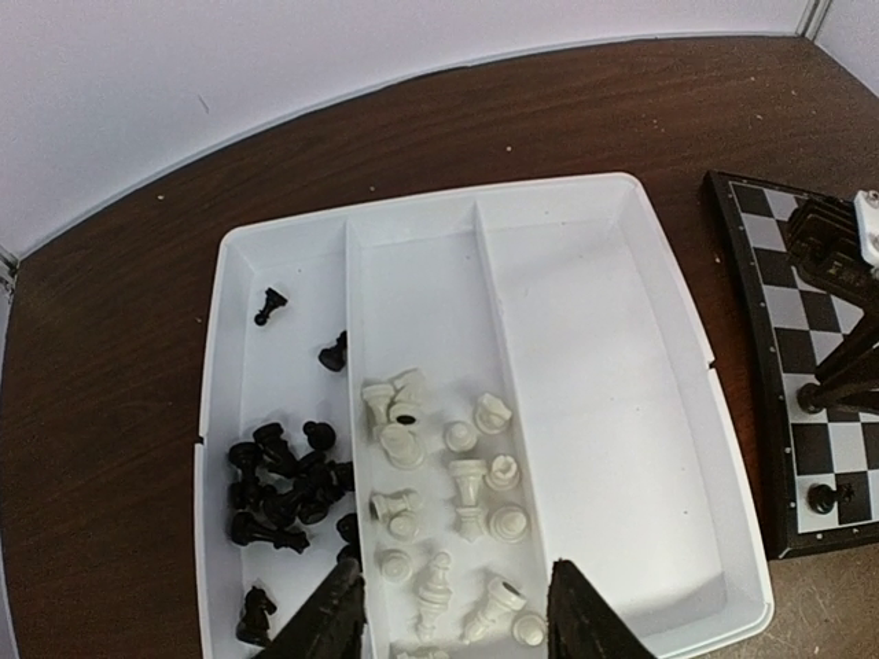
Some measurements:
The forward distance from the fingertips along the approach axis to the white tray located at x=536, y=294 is 203 mm.
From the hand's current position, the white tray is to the right.
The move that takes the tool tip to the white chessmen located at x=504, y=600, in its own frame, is 23 mm to the right, 104 mm down and 64 mm forward.
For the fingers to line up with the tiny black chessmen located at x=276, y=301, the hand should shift 113 mm to the left.
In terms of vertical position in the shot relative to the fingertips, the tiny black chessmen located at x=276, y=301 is further up.
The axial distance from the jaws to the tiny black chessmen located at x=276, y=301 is 197 mm.
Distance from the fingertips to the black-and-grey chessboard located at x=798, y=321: 280 mm.
